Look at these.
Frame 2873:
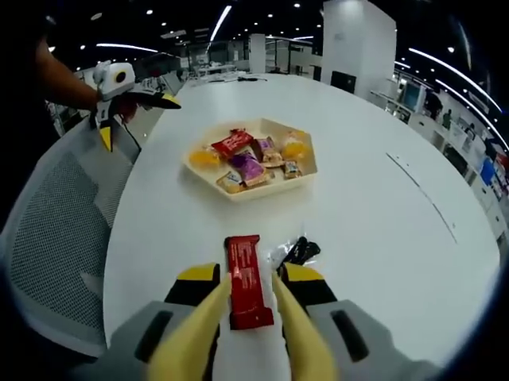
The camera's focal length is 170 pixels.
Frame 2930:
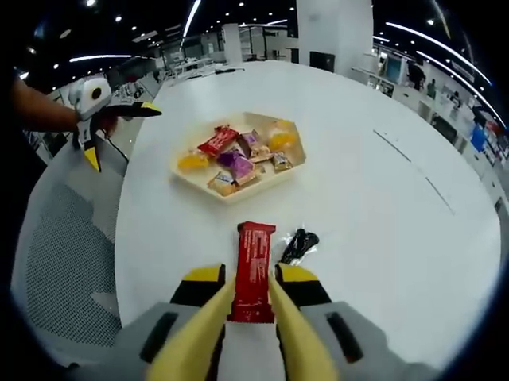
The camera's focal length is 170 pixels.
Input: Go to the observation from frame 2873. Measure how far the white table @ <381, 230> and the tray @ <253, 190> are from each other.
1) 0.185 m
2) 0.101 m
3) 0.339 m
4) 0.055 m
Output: 1) 0.185 m
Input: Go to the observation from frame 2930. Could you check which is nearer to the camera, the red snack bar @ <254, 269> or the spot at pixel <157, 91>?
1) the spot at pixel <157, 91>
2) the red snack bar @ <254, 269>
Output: 2) the red snack bar @ <254, 269>
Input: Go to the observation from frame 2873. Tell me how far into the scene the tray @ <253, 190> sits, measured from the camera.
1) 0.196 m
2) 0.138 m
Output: 1) 0.196 m
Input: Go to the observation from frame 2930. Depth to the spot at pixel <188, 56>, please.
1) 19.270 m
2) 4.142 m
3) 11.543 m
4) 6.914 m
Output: 2) 4.142 m
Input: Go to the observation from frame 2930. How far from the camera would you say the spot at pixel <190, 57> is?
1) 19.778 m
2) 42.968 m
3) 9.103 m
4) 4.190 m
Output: 4) 4.190 m
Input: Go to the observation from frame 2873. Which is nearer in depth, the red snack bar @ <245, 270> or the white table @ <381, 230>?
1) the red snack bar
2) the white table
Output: 1) the red snack bar
